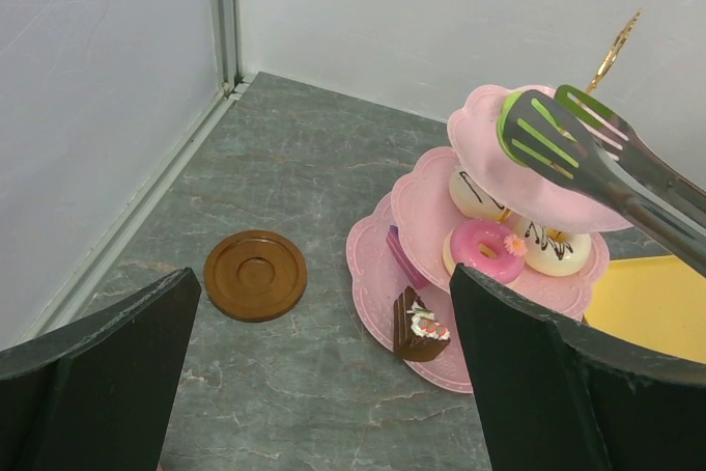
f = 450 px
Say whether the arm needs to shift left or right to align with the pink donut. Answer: right
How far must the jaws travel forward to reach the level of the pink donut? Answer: 15.9 centimetres
